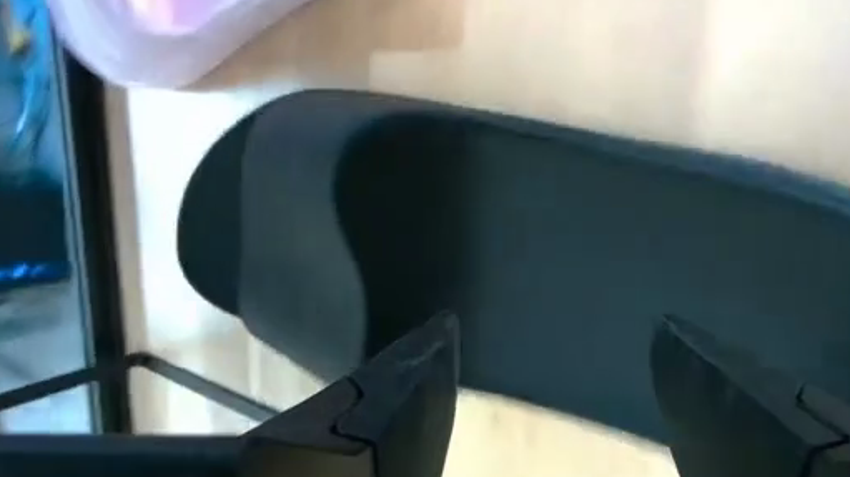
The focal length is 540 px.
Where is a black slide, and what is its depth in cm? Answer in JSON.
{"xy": [433, 185], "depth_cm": 19.4}
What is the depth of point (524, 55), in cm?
19.4
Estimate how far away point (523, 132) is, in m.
0.19
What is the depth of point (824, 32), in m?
0.15
